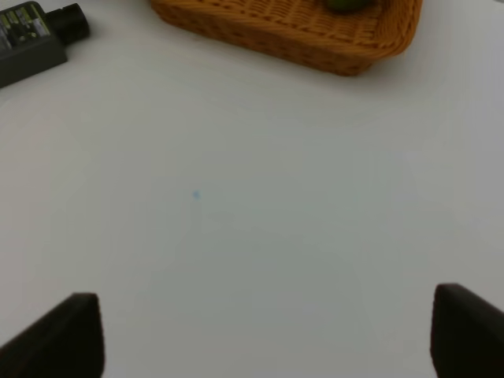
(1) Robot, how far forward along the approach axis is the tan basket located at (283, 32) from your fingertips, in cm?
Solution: 36.7
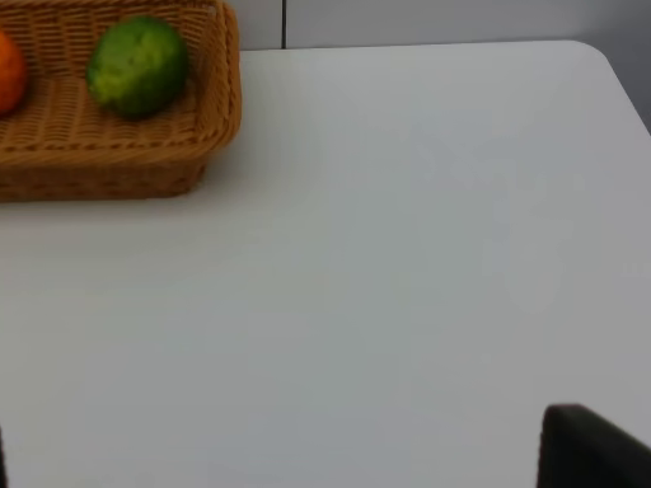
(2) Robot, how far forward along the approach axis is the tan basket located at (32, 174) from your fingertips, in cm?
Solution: 39.7
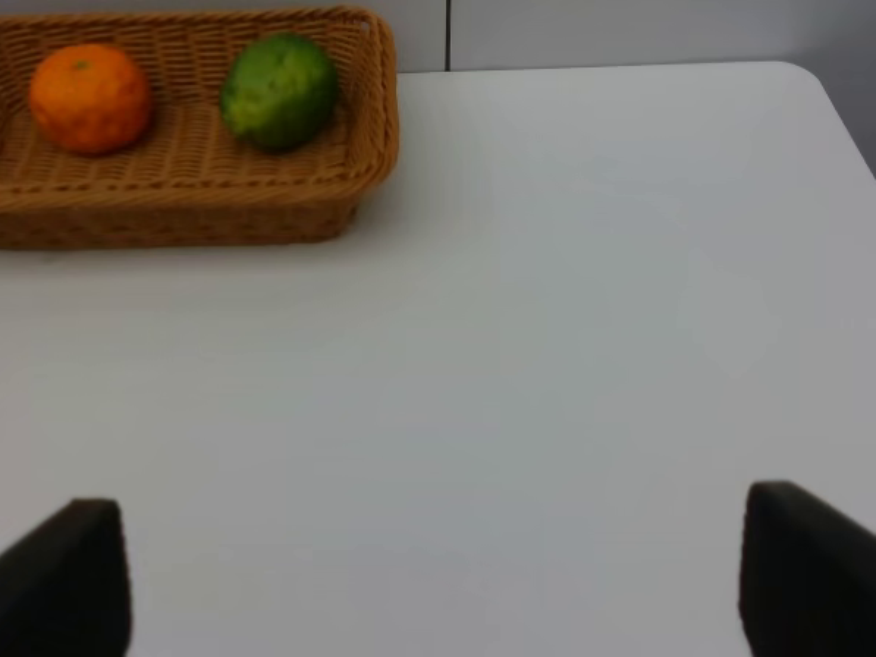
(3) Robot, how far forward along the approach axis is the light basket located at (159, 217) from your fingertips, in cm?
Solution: 39.8
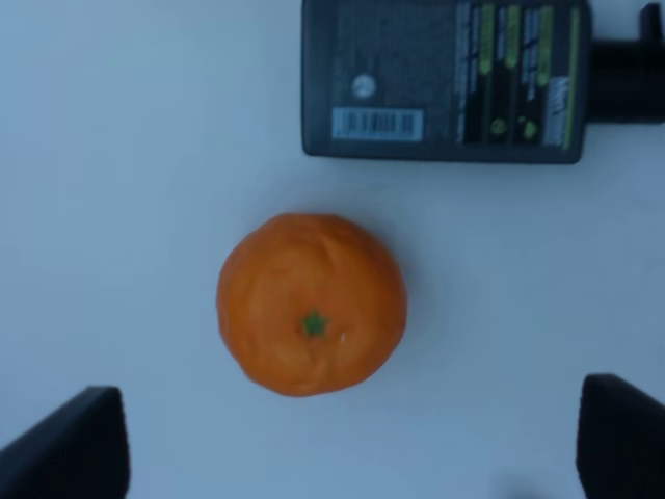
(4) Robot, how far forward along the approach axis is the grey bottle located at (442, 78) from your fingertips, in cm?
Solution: 14.3
